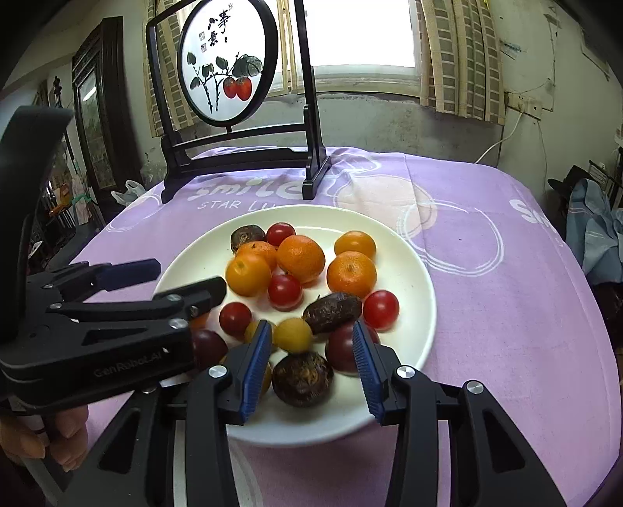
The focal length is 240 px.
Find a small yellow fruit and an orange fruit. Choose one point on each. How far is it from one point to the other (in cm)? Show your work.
Small yellow fruit: pixel (293, 335), depth ≈ 15.6 cm
Orange fruit: pixel (351, 273), depth ≈ 19.4 cm
Offset in the image plane ≈ 6.0 cm
Depth offset = 19.4 − 15.6 = 3.8 cm
Straight-line distance = √(offset in the image plane² + depth offset²) = √(6.0² + 3.8²) = 7.1 cm
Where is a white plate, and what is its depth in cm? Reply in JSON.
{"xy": [275, 423], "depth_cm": 13.3}
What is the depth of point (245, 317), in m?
0.182
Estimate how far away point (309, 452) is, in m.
0.126
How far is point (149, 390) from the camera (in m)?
0.062
